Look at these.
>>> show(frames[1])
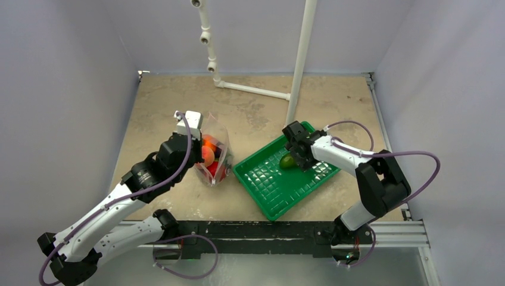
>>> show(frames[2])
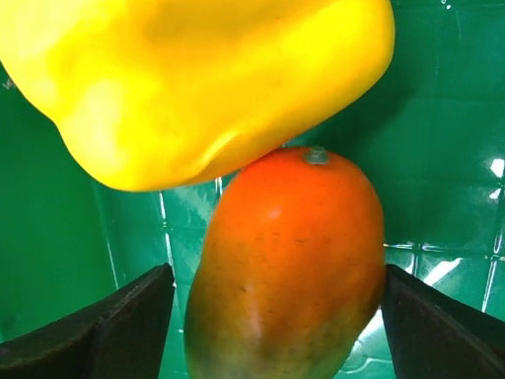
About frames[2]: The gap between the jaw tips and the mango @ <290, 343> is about four centimetres.
